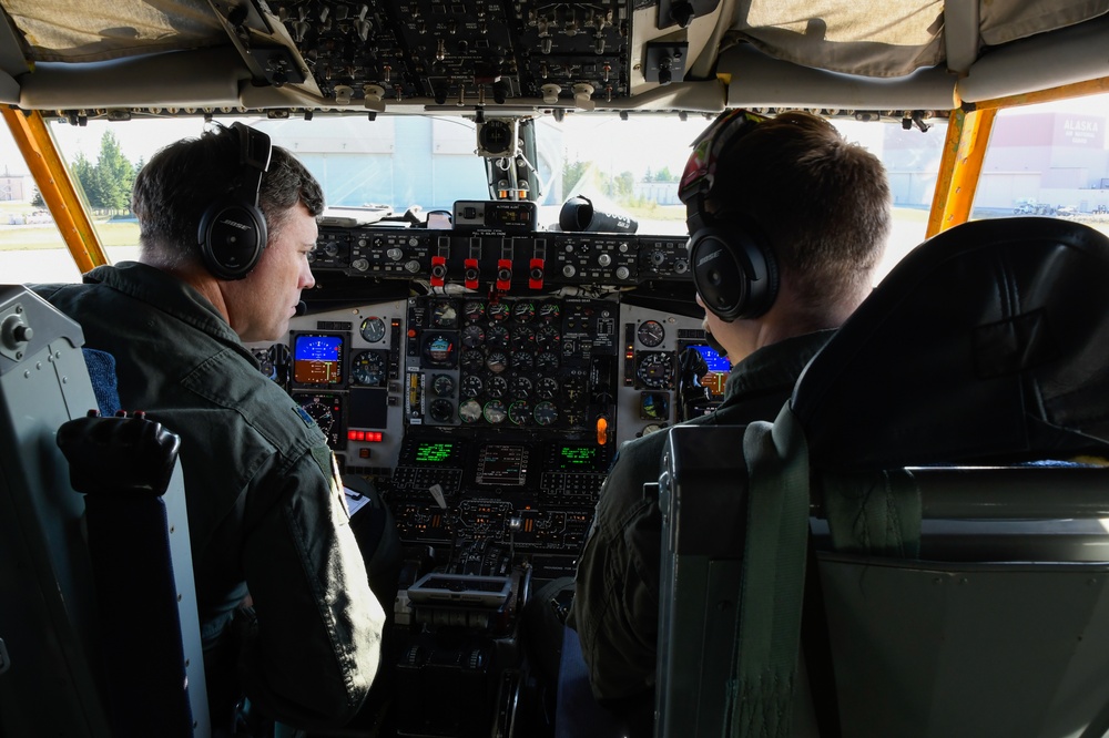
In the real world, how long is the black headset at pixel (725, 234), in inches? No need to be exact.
8
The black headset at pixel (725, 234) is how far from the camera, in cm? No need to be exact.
111
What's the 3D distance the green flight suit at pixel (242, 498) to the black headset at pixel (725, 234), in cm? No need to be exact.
57
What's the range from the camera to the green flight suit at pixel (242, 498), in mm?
1108
